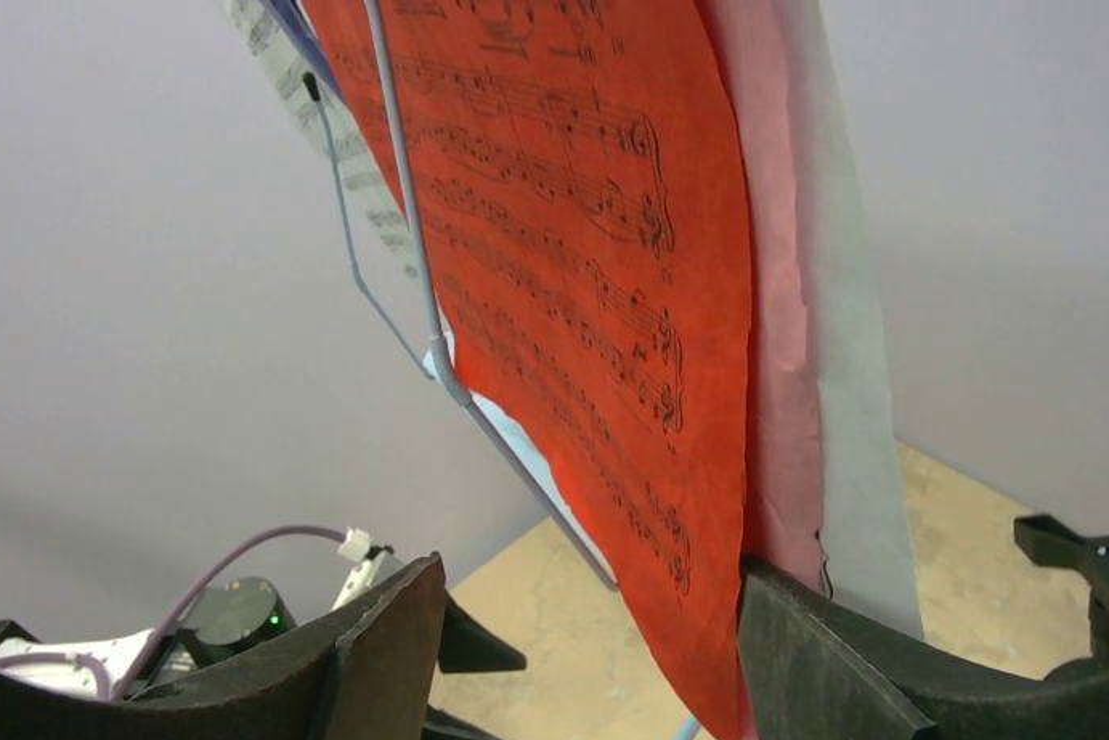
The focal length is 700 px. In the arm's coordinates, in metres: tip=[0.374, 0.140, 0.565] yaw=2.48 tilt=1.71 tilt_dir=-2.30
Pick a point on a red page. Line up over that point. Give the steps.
Red page: pixel (568, 121)
Where the gripper would land: (664, 680)
Offset right in the picture ≈ 0.032 m, after correcting for the viewing angle (in raw pixels, the point is left of the landing spot)
Offset up in the picture ≈ 0.029 m
Picture right, in the arm's axes = (cos(yaw), sin(yaw)) = (cos(2.48), sin(2.48)) = (-0.789, 0.614)
Picture up, in the arm's axes = (-sin(yaw), cos(yaw)) = (-0.614, -0.789)
Move = offset right × picture right + offset up × picture up = 0.032 × (-0.789, 0.614) + 0.029 × (-0.614, -0.789) = (-0.043, -0.003) m
Target = tip + move = (0.374, 0.140) + (-0.043, -0.003) = (0.331, 0.137) m
Distance to move = √((-0.043)² + (-0.003)²) = 0.043 m
Lined up before moving (within 0.02 m)? 0.043 ≥ 0.02, so no
